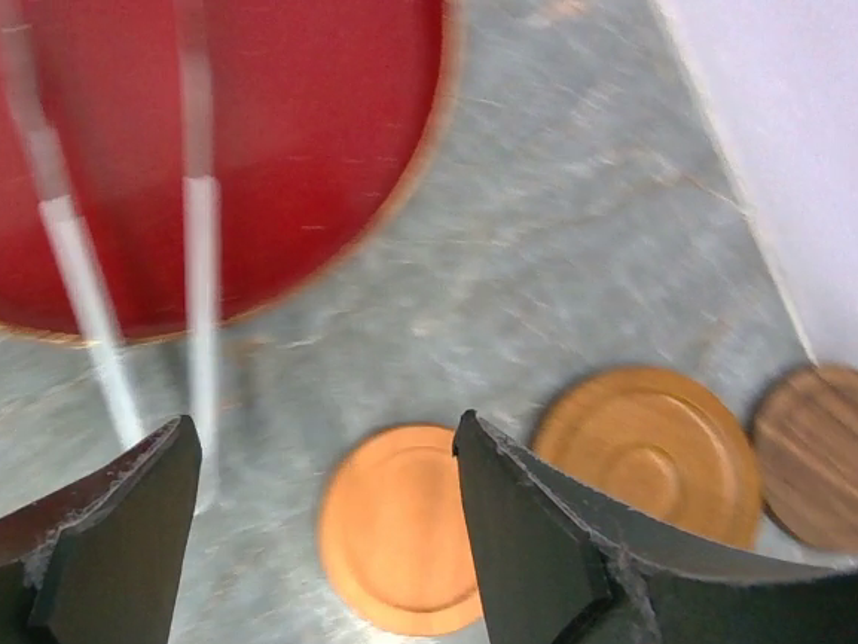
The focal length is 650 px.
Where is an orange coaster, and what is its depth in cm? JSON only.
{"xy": [391, 536], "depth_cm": 27.7}
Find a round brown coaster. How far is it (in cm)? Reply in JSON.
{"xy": [839, 446], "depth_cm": 30.2}
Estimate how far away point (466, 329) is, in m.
0.298
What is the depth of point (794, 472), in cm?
29.9
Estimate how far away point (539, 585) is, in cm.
9.3
